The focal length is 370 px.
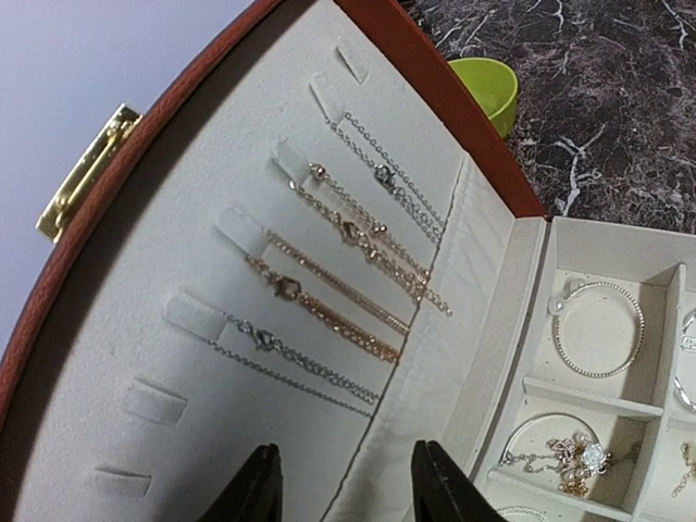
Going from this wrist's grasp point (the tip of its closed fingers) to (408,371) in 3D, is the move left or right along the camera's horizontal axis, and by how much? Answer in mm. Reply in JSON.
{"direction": "right", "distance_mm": 25}

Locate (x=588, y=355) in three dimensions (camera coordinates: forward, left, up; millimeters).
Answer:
(184, -149, -55)

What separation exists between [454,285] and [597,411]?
120 mm

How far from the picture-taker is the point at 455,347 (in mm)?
155

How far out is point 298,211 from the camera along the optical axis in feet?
0.366

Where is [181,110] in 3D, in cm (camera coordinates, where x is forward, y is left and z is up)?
(8.7, 4.2, 4.0)

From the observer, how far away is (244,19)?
0.083 metres

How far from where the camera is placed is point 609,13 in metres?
0.312

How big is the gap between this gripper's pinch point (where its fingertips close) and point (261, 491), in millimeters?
31

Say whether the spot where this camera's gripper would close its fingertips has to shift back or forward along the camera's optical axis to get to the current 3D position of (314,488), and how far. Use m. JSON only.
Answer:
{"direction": "forward", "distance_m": 0.023}

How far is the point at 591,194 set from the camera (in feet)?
0.769

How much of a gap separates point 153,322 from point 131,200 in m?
0.030

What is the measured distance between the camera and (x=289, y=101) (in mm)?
108

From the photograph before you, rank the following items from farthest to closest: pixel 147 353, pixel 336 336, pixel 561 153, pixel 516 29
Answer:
1. pixel 516 29
2. pixel 561 153
3. pixel 336 336
4. pixel 147 353

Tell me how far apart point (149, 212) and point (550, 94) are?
36.9 cm

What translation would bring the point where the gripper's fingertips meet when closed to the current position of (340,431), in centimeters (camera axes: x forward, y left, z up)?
(3.0, 0.2, -0.5)

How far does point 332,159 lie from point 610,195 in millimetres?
231

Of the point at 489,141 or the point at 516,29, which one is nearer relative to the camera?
the point at 489,141

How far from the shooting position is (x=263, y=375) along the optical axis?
0.104 m

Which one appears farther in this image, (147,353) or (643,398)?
(643,398)

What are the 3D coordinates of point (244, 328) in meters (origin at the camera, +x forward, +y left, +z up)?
(0.101, 0.026, -0.018)

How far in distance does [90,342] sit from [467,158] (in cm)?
16.7

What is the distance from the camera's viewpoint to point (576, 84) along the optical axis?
11.40 inches

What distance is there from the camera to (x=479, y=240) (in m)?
0.169

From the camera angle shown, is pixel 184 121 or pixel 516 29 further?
pixel 516 29

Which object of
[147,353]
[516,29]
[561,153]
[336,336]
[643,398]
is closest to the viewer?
[147,353]

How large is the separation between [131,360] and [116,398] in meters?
0.011
